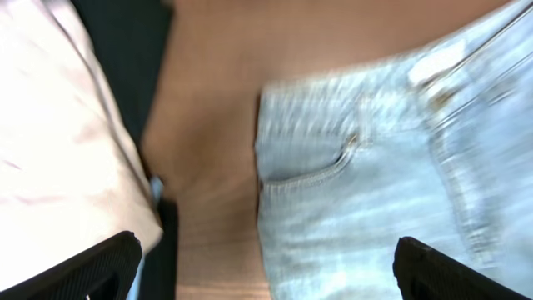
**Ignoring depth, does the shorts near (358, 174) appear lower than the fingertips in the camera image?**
no

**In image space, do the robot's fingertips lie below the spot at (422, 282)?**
no

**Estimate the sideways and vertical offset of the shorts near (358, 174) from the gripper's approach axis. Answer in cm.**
9.8 cm right, 7.8 cm down

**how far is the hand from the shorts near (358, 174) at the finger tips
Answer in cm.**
21.8 cm

